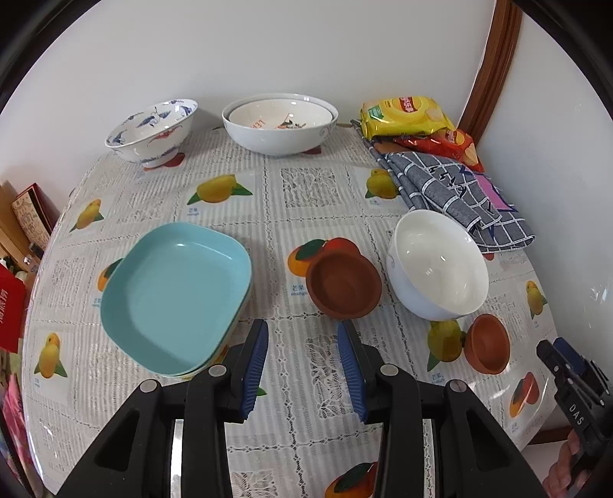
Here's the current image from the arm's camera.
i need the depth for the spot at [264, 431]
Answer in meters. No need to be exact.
I'd say 0.16 meters.

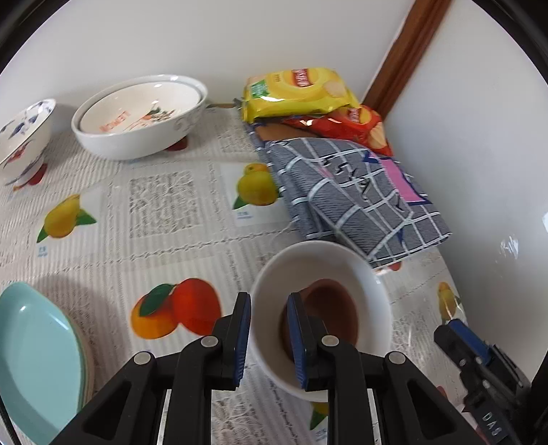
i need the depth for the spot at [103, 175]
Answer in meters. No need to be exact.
I'd say 0.22 meters.

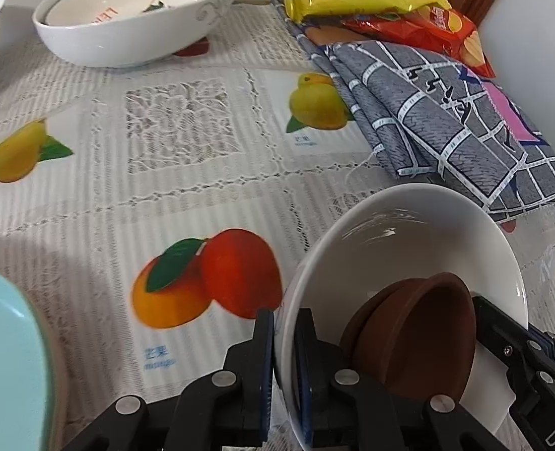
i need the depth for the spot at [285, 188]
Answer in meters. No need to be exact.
I'd say 0.20 meters.

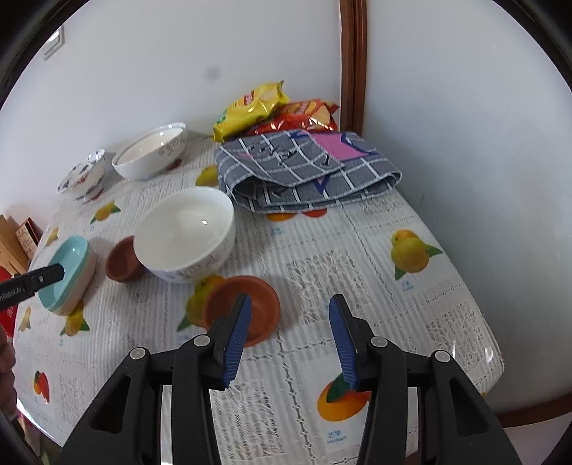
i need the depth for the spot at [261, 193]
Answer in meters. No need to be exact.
I'd say 0.29 meters.

